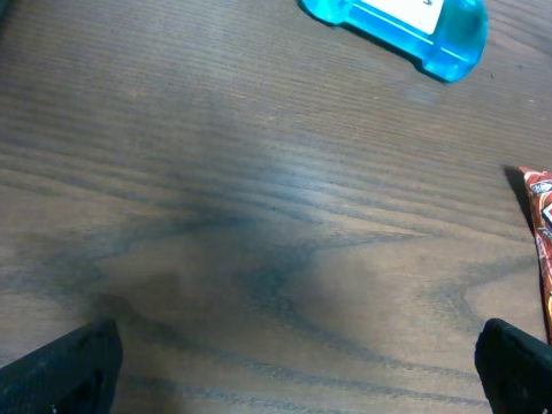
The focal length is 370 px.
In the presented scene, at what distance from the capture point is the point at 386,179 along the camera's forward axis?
22.7 centimetres

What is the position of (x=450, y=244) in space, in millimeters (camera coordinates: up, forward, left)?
(-23, 222, -106)

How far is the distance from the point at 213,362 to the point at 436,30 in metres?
0.245

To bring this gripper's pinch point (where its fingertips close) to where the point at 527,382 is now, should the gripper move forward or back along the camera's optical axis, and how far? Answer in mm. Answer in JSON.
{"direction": "back", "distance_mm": 23}

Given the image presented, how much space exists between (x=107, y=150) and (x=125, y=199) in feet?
0.094

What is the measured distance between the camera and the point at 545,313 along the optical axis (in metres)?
0.219

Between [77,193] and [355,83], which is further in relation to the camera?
[355,83]

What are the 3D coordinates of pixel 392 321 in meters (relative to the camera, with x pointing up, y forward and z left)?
(-0.061, 0.195, -0.062)

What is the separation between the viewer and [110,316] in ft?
0.543

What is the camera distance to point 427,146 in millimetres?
245

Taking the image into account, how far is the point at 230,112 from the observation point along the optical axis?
0.217 metres

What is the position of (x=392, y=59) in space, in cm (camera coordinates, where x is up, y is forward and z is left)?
(10.8, 26.7, -8.5)

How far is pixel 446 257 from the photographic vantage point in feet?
0.715

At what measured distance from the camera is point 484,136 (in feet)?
0.859

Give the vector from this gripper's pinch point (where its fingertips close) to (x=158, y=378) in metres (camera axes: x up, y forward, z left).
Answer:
(-0.039, 0.066, 0.054)

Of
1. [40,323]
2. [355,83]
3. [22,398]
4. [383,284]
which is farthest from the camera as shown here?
[355,83]

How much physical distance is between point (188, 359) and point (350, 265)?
9.3 centimetres

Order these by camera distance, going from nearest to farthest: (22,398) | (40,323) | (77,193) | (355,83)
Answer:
(22,398)
(40,323)
(77,193)
(355,83)

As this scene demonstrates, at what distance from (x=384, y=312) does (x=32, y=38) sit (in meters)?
0.238

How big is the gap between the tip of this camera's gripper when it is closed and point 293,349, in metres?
0.090

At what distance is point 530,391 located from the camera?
7.1 centimetres

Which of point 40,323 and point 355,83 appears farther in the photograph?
point 355,83

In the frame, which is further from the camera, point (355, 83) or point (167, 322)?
point (355, 83)

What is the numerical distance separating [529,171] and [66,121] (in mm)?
280

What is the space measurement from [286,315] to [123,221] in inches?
3.57

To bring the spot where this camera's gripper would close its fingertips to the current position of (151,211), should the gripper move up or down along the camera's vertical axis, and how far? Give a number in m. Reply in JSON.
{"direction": "up", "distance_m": 0.032}

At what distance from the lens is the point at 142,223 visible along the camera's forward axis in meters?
0.183
